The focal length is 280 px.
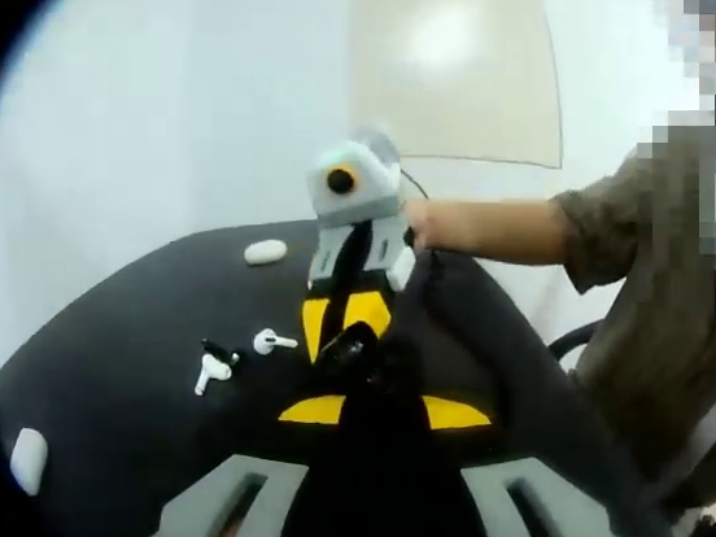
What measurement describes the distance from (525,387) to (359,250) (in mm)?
167

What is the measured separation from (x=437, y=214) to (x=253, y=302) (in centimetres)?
21.9

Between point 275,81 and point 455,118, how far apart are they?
46.5cm

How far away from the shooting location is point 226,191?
66.4 centimetres

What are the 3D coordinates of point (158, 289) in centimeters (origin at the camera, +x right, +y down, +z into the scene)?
(-28.9, 2.9, 32.0)

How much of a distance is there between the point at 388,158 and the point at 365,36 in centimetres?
57.1

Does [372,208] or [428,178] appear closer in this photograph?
[372,208]

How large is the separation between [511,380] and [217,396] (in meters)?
0.18

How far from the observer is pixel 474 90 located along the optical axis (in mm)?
543

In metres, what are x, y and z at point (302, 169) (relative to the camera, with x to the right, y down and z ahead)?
(-0.140, -0.244, 0.642)

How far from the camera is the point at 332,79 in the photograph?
1.820ft

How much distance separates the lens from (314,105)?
582 millimetres

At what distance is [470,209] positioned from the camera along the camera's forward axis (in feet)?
0.94

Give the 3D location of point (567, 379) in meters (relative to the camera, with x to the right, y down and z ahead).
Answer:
(0.133, 0.073, 0.129)

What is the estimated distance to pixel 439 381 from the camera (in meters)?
0.15

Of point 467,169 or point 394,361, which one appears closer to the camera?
point 394,361

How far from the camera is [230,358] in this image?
0.17m

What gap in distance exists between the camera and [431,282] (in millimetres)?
288

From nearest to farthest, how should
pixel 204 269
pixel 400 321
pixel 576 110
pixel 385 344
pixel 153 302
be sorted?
pixel 385 344, pixel 400 321, pixel 153 302, pixel 204 269, pixel 576 110

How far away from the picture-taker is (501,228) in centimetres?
27.5

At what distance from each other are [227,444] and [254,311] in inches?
5.86

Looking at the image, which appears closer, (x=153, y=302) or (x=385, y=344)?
(x=385, y=344)

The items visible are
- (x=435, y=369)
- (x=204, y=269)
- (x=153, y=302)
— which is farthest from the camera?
(x=204, y=269)
